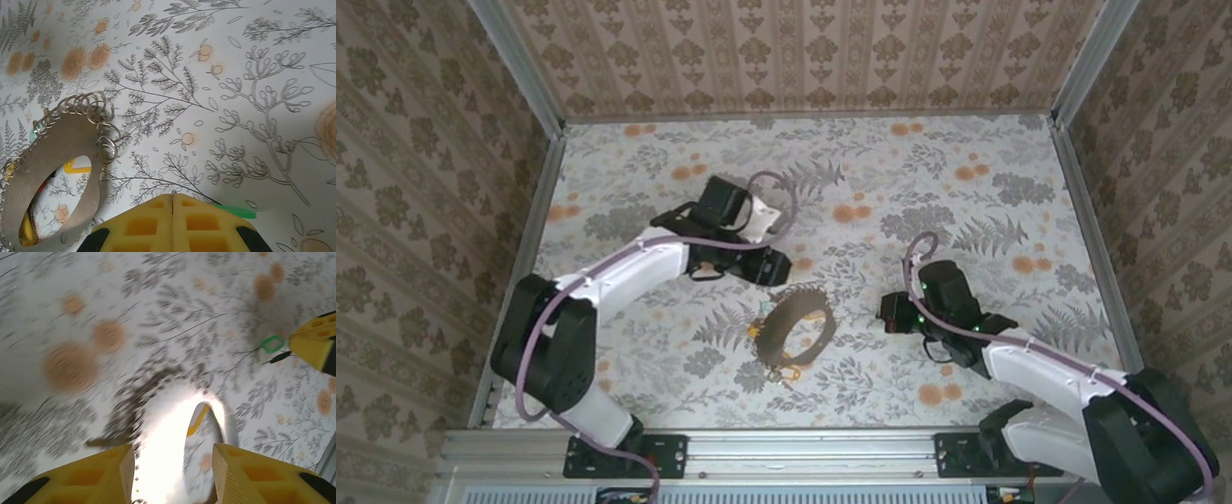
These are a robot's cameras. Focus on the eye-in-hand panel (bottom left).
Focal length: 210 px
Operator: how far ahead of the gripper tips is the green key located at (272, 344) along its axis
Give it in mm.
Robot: 198
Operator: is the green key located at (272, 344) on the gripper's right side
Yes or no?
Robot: Yes.
